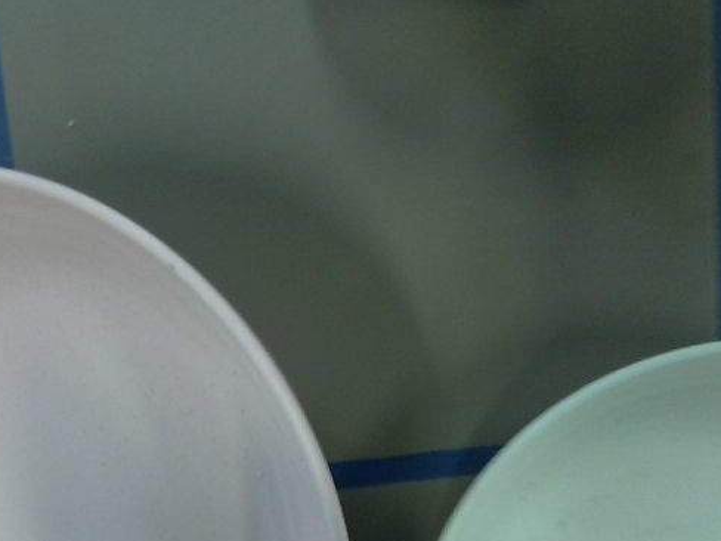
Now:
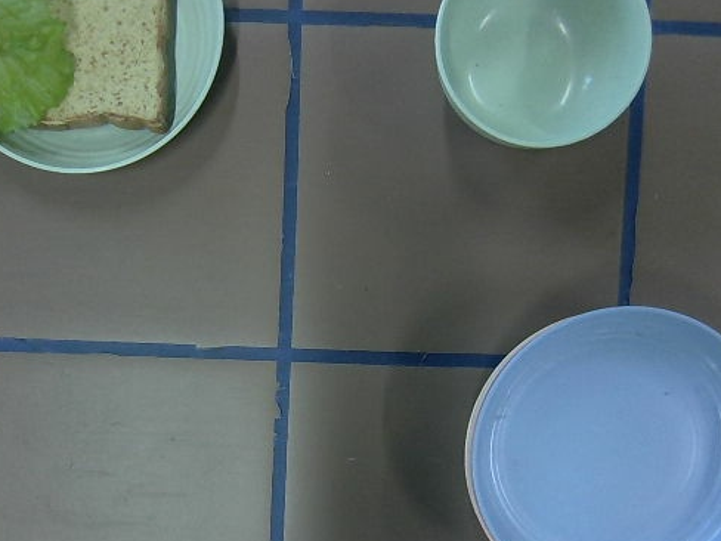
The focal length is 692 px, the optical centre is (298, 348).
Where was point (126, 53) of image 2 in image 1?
out of view
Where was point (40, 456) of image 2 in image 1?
out of view
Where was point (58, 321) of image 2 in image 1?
out of view
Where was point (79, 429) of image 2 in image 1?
out of view
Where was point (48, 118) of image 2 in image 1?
out of view
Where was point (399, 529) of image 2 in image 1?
out of view
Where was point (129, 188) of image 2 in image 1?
out of view
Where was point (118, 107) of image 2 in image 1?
out of view
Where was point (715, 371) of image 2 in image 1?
out of view
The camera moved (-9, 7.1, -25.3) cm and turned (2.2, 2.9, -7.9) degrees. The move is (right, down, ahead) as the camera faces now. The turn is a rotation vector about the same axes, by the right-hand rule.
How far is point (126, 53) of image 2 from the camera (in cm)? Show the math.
In image 1: out of view, so can't triangulate
Estimated depth ≈ 45.3 cm
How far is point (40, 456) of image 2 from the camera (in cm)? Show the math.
In image 1: out of view, so can't triangulate
Estimated depth ≈ 49.5 cm
